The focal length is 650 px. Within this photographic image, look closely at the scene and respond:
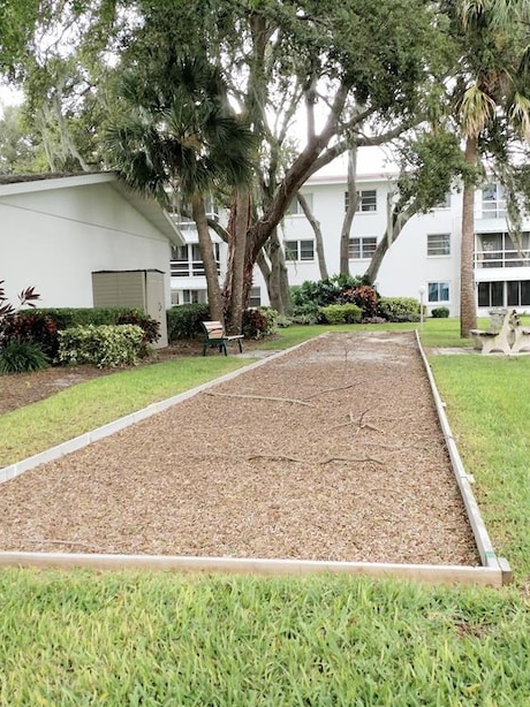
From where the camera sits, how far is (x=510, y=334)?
14032 millimetres

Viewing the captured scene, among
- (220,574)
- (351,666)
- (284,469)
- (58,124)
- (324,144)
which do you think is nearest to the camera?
(351,666)

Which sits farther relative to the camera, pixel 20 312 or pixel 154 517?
pixel 20 312

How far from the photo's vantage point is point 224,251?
3929 cm

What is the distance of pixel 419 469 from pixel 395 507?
37.7 inches

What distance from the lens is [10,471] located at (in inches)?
205

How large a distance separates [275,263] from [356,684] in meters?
25.6

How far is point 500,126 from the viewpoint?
56.7 ft

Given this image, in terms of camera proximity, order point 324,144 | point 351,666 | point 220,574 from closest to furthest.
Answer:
point 351,666 < point 220,574 < point 324,144

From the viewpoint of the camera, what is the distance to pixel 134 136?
1501cm

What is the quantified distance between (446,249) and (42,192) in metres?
26.3

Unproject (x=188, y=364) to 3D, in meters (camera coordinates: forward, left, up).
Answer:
(12.82, 1.50, -0.21)

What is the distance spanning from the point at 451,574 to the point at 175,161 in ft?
45.4

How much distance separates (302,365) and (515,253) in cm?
2827

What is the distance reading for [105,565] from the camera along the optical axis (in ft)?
11.1

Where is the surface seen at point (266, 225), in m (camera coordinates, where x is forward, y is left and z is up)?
(19.41, -0.06, 3.87)

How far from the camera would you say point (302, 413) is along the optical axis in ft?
24.7

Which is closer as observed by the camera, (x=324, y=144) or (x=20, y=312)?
(x=20, y=312)

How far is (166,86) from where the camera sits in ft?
48.3

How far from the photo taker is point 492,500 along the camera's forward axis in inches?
160

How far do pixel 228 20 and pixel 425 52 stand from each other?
4861mm

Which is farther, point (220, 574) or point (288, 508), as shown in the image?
point (288, 508)

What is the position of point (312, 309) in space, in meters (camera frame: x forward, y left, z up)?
(28.47, -2.12, 1.96)
